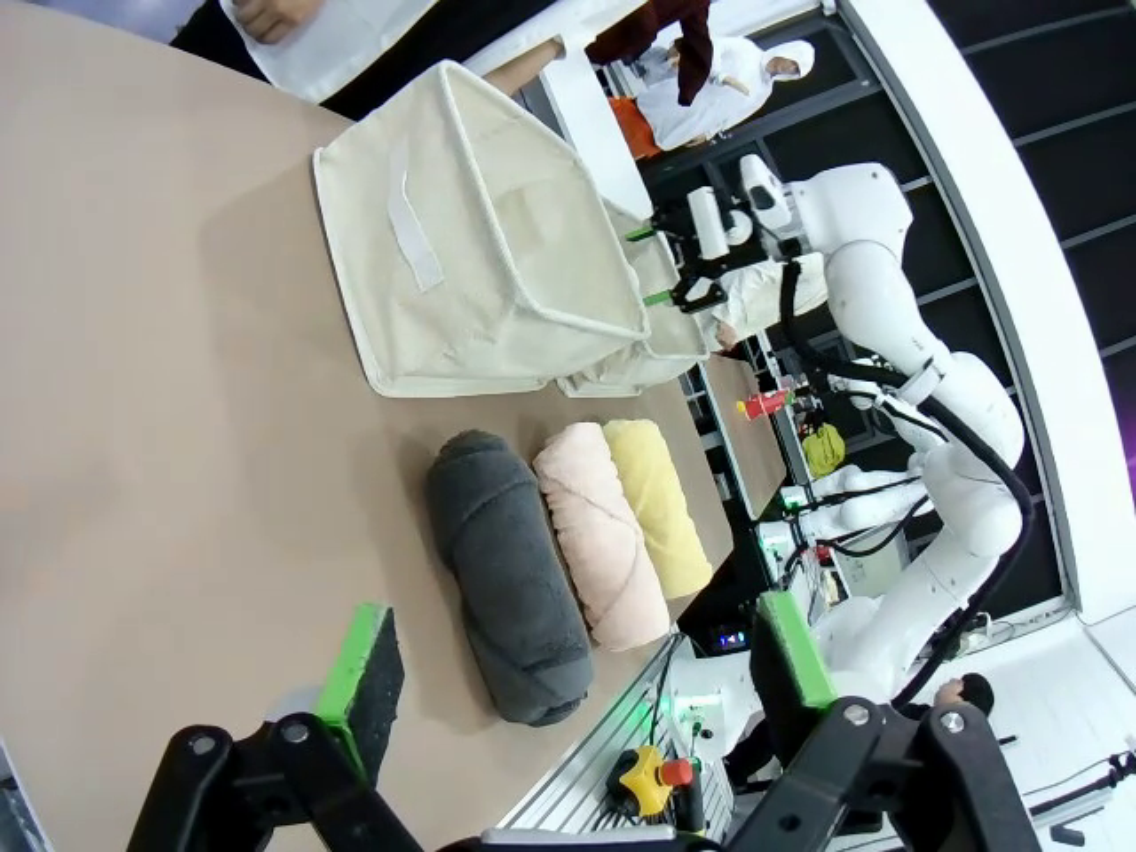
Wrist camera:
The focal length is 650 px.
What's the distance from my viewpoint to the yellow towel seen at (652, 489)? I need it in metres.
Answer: Approx. 0.732 metres.
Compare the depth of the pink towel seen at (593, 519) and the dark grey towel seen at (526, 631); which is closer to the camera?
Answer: The dark grey towel.
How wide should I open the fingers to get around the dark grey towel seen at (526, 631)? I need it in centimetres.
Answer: Approx. 7.0 centimetres.
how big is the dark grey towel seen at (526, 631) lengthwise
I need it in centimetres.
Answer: Approx. 21.1 centimetres.
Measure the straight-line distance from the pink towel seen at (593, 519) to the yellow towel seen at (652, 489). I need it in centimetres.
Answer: Approx. 16.8 centimetres.
